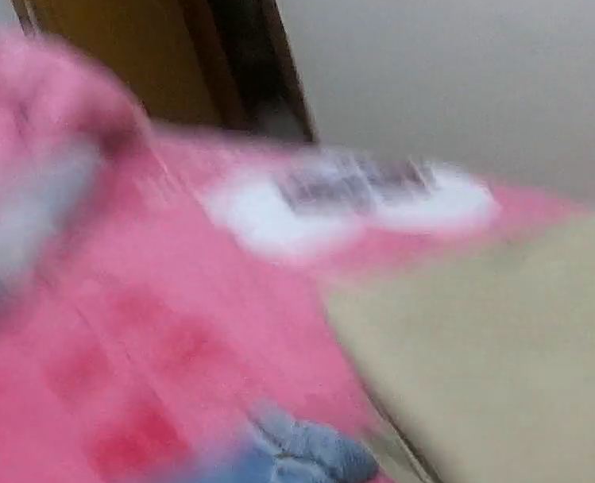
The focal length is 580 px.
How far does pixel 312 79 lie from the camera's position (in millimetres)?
1881

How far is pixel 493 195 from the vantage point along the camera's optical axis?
382 millimetres

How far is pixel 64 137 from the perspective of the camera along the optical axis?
0.749m

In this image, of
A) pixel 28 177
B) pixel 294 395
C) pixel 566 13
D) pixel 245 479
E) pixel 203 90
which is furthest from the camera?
pixel 203 90

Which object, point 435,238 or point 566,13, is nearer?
point 435,238

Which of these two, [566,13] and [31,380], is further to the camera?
[566,13]

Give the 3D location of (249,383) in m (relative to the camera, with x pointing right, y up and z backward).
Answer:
(-0.023, -0.066, -0.274)

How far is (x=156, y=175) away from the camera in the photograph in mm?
668

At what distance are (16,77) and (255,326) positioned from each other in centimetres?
64.4

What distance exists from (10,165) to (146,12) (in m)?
1.865

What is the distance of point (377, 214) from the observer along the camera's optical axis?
1.277ft

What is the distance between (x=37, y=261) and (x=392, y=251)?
324mm

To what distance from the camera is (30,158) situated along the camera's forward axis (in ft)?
1.991

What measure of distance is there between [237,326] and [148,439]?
0.085m

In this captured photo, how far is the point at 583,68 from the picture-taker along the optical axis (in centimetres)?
106.0

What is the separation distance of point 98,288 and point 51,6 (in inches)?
72.40

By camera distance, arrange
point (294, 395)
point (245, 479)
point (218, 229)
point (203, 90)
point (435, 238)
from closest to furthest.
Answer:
point (245, 479)
point (294, 395)
point (435, 238)
point (218, 229)
point (203, 90)

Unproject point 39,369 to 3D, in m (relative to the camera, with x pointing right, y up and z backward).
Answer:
(-0.169, -0.078, -0.355)

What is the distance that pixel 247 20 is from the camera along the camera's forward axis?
2462 millimetres

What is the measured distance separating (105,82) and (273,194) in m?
0.443

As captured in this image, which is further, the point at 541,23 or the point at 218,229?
the point at 541,23

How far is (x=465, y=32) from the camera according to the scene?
50.27 inches

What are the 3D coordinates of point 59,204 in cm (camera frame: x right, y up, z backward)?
(-23.5, 4.5, -56.3)
